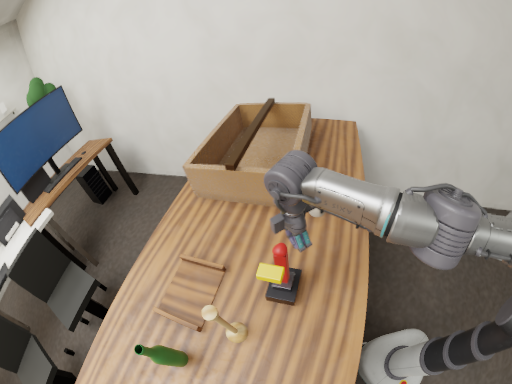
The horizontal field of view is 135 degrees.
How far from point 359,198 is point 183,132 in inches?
78.32

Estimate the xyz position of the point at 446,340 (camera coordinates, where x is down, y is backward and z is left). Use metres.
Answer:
(0.463, -0.376, -0.594)

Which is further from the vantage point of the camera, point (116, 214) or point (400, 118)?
point (116, 214)

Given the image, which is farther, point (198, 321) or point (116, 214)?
point (116, 214)

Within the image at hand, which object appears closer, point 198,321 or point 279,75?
point 198,321

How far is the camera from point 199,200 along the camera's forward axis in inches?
39.15

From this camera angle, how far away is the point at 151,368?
1.553ft

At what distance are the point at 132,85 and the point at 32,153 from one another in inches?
46.45

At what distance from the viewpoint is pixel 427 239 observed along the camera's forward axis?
0.594 ft

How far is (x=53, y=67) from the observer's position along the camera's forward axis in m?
1.668

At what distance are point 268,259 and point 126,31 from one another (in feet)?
6.740

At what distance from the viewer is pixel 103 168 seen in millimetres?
2227

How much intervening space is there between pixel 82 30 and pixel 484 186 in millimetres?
4249

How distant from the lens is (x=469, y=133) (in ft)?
3.459

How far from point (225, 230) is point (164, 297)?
35.1 centimetres

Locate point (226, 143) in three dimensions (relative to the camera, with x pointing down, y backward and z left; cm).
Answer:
(-27.7, -121.6, 16.8)

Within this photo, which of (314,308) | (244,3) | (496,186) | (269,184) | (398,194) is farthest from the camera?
(496,186)

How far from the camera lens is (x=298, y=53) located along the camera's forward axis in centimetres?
118.7

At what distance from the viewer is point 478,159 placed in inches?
44.69

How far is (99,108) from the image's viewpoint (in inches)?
79.15

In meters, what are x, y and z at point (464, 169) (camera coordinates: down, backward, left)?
(-0.193, -1.257, -1.792)

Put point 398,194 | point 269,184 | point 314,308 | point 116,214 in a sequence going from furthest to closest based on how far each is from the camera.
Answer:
1. point 116,214
2. point 314,308
3. point 269,184
4. point 398,194

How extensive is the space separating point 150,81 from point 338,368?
2.220 metres
